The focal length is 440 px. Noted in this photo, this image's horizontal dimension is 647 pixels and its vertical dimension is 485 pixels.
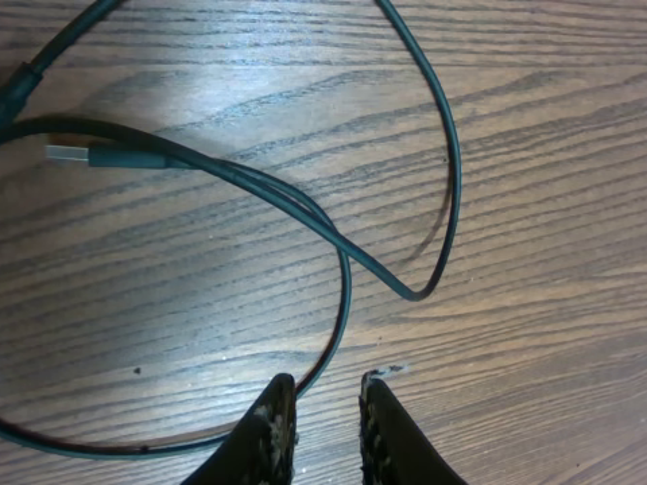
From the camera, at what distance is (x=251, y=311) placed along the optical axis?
0.656ft

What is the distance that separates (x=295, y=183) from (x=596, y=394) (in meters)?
0.278

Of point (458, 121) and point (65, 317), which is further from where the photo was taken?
point (458, 121)

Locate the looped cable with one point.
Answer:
(454, 148)

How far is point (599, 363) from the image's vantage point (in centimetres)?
30.0

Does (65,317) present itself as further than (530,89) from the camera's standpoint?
No

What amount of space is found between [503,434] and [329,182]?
0.709ft

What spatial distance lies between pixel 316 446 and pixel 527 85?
217mm

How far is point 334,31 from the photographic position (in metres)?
0.175

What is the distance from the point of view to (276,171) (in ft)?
0.606

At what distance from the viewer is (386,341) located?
231 millimetres

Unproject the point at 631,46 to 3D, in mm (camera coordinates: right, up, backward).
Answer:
(164, 104, -227)

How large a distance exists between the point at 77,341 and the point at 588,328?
295mm

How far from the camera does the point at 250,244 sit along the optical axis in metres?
0.190

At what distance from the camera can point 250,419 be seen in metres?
0.071

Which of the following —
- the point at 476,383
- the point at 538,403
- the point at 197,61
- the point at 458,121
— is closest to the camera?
the point at 197,61

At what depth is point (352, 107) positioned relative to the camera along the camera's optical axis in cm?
18.7

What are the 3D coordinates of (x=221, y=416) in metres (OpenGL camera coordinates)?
(-0.049, -0.084, -0.212)
